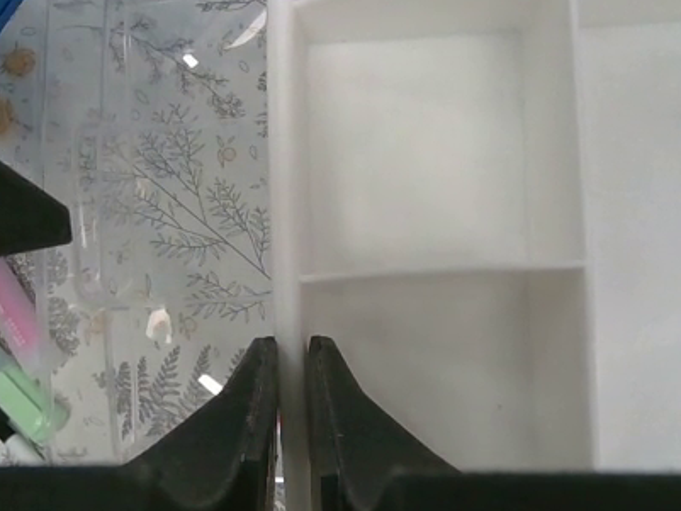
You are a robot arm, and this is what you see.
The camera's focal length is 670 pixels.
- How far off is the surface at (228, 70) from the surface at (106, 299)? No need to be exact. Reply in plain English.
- Looks like 15 cm.
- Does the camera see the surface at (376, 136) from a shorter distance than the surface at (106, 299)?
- yes
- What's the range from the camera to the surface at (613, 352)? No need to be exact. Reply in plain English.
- Maybe 17 cm.
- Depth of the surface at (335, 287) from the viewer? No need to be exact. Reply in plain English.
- It's about 17 cm away.
